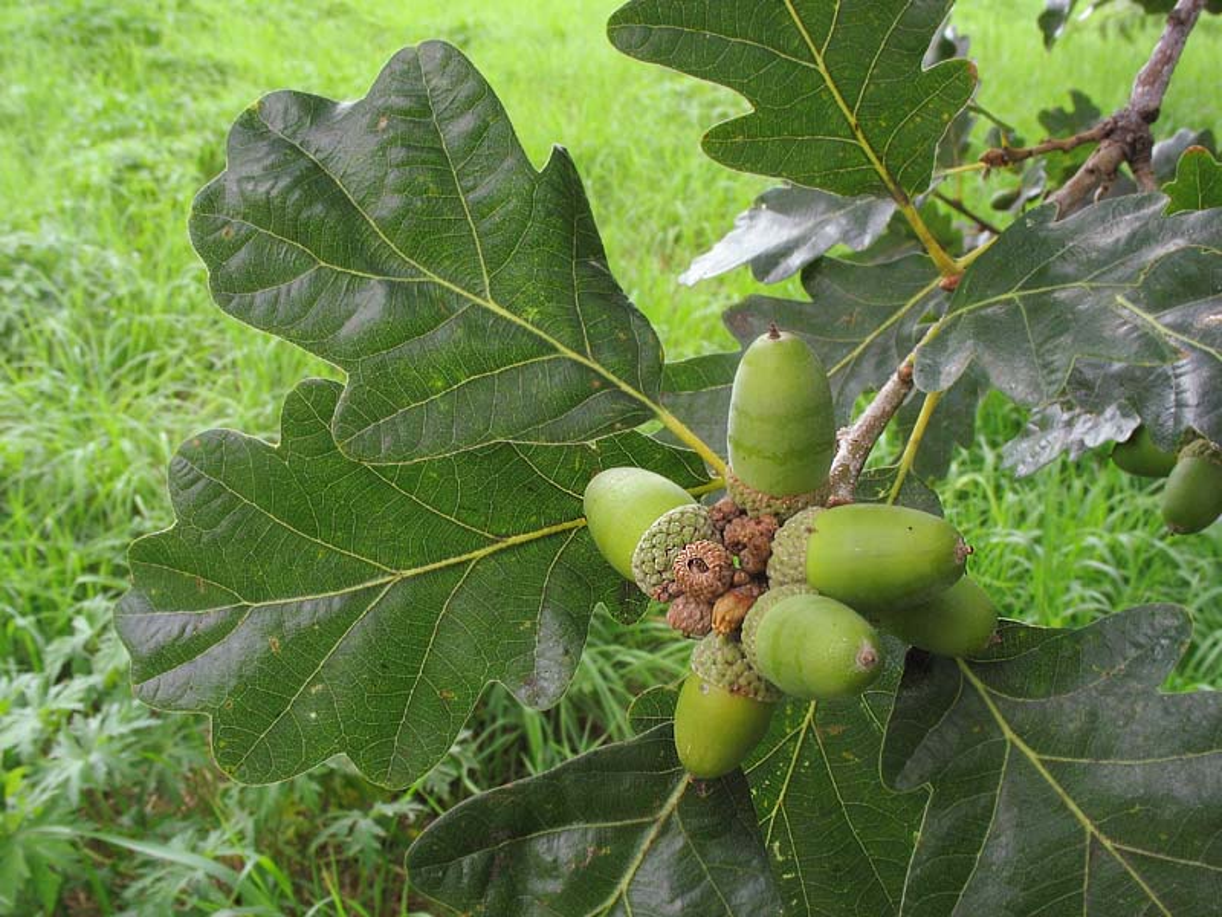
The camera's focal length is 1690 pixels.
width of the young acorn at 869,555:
1.5 cm
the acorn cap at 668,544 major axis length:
1.5 cm
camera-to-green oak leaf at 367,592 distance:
27.6 cm
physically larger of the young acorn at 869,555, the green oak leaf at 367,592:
the green oak leaf
